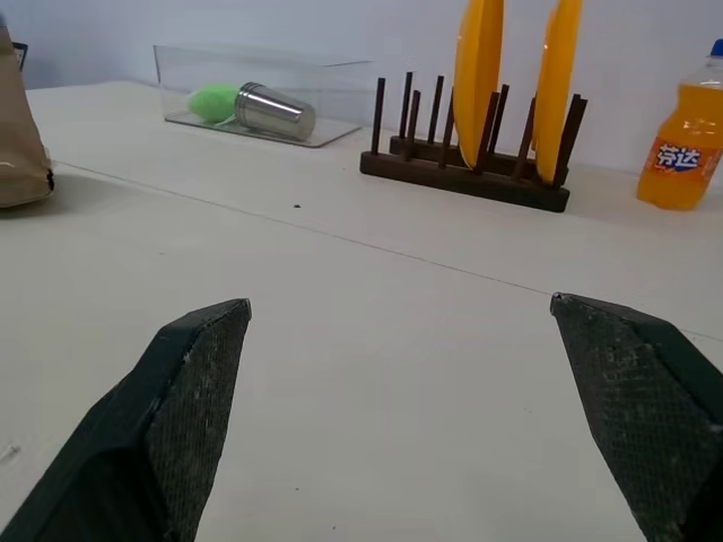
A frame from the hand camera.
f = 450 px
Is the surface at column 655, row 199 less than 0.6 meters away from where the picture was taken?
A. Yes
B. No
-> A
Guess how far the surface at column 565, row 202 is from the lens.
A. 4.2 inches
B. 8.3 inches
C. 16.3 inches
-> C
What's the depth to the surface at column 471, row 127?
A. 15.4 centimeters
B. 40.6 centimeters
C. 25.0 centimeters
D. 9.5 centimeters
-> B
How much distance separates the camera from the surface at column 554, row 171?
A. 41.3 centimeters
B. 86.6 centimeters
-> A
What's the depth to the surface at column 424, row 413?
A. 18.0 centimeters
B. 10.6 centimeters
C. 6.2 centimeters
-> A
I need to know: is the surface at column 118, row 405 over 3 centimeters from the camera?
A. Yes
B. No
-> A
